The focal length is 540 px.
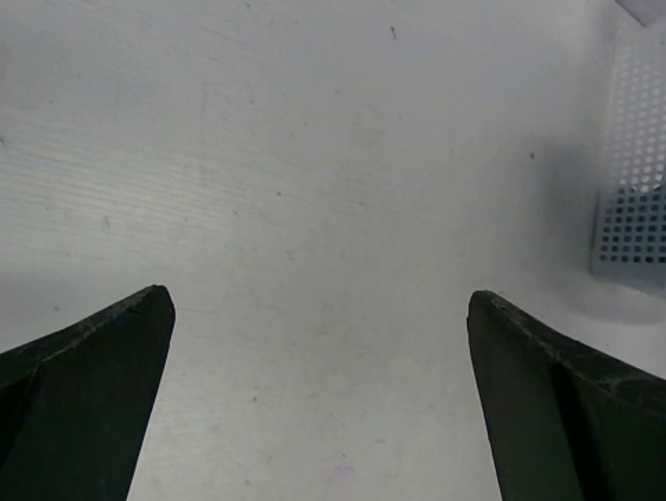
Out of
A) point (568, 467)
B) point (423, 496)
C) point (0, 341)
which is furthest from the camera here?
point (423, 496)

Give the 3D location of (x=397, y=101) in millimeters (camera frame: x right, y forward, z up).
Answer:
(51, 426, 117)

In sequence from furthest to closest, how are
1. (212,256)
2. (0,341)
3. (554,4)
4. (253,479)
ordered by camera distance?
(554,4), (253,479), (212,256), (0,341)

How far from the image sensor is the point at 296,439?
0.386 m

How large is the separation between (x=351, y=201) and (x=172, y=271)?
5.67 inches

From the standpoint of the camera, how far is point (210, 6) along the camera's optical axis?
1.083 feet

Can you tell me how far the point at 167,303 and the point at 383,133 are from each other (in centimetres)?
30.2

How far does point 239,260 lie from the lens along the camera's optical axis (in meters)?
0.352

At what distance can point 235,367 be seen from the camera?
0.354 m

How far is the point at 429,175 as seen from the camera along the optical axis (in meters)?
0.451

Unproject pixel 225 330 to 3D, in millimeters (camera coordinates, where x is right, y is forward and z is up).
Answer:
(-68, 349, -51)

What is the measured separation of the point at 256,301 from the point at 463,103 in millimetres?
257

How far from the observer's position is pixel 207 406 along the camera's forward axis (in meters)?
0.344

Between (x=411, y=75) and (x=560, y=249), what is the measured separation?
26.8 cm

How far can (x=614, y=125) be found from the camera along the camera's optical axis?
611mm

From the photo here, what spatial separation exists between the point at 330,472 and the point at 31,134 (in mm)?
301

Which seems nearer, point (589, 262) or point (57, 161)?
point (57, 161)

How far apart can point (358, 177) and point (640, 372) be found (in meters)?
0.328

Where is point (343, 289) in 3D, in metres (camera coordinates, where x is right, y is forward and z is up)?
(0.008, 0.404, -0.029)

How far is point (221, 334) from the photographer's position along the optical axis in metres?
0.347

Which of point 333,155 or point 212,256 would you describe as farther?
point 333,155

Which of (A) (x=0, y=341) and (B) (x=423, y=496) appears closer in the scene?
(A) (x=0, y=341)

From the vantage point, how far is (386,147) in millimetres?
421
